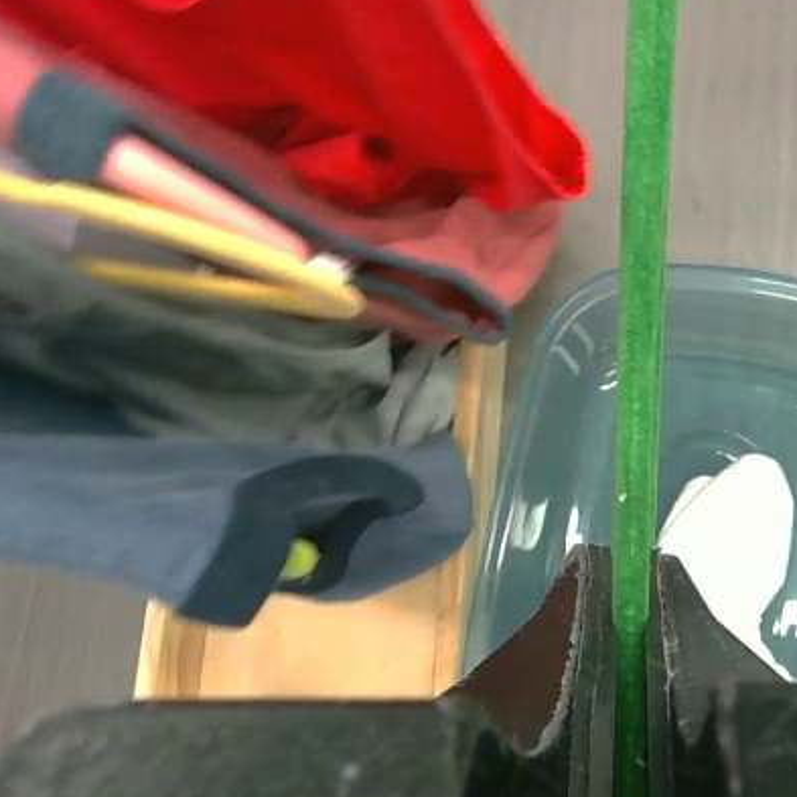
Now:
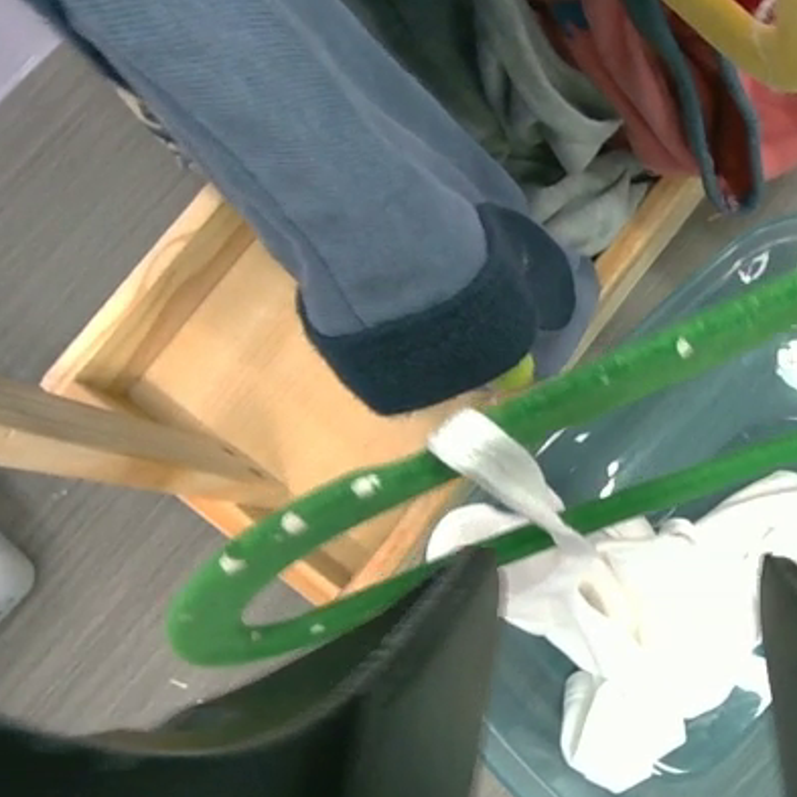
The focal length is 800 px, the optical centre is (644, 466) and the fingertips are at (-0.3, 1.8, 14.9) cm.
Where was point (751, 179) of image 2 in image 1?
[492, 312]
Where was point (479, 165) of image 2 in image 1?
[249, 451]
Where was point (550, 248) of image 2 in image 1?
[354, 461]
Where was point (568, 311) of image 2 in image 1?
[415, 488]
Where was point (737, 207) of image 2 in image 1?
[498, 333]
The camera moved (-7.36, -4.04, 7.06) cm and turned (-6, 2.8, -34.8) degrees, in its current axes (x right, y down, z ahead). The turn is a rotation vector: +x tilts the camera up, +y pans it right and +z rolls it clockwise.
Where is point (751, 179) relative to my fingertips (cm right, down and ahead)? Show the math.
Match in image 1: (492, 312)
Lens distortion: small
With the camera's turn undone = (492, 312) rotated by (6, -2.8, 34.8) degrees = (594, 152)
Disparity in x = 594 − 751 = -157 px
Pixels from centre = 594 − 644 = -50 px
Depth = (focal length × move right − pixels from centre × move ahead) / disparity = (800 × (-7.36) − (-50) × 7.06) / (-157) = (-5888 − (-353)) / (-157) = -5535 / (-157) = 35.3 cm
Right of the camera = (x − centre x) × depth / focal length = (751 − 644) × 35.3 / 800 = 4.7 cm
Down from the camera = (y − centre y) × depth / focal length = (179 − 466) × 35.3 / 800 = -12.7 cm
From the fingertips = (right, down, depth) − fingertips = (4.7, -12.7, 35.3) − (-0.3, 1.8, 14.9) = (5.0, -14.5, 20.4) cm
Between the fingers? no
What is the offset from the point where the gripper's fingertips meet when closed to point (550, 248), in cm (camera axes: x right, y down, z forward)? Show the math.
Match in image 1: (354, 461)
Lens distortion: small
With the camera's turn undone = (354, 461) rotated by (6, -2.8, 34.8) degrees = (388, 198)
Disparity in x = 388 − 550 = -162 px
Pixels from centre = 388 − 644 = -256 px
Depth = (focal length × move right − pixels from centre × move ahead) / disparity = (800 × (-7.36) − (-256) × 7.06) / (-162) = (-5888 − (-1807.36)) / (-162) = -4080.64 / (-162) = 25.2 cm
Right of the camera = (x − centre x) × depth / focal length = (550 − 644) × 25.2 / 800 = -3.0 cm
Down from the camera = (y − centre y) × depth / focal length = (248 − 466) × 25.2 / 800 = -6.9 cm
From the fingertips = (right, down, depth) − fingertips = (-3.0, -6.9, 25.2) − (-0.3, 1.8, 14.9) = (-2.7, -8.7, 10.3) cm
Between the fingers? no
